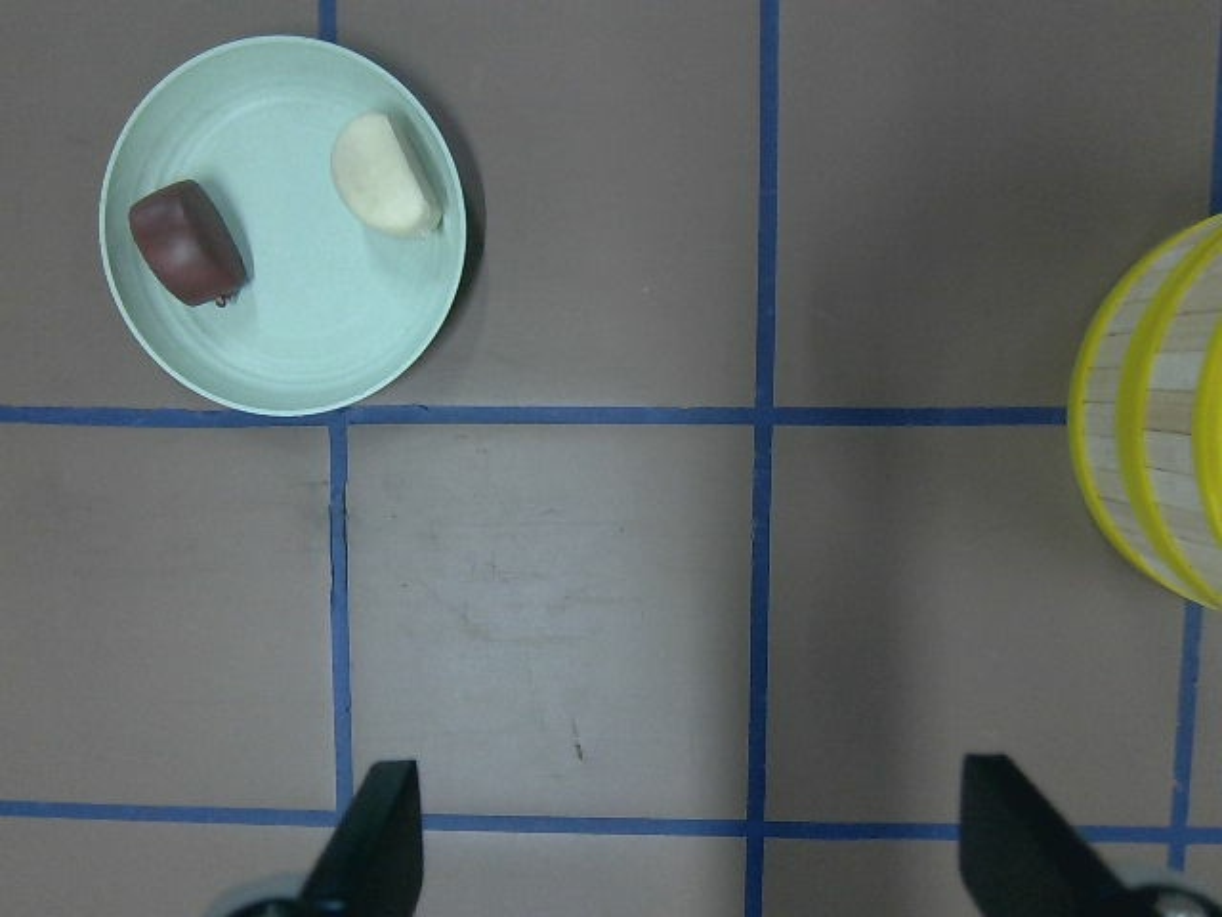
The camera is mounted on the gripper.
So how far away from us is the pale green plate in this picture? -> 49.6 cm.
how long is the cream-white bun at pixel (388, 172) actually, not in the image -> 6.5 cm.
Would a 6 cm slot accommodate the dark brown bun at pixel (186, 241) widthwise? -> Yes.
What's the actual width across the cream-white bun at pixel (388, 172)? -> 4.4 cm.
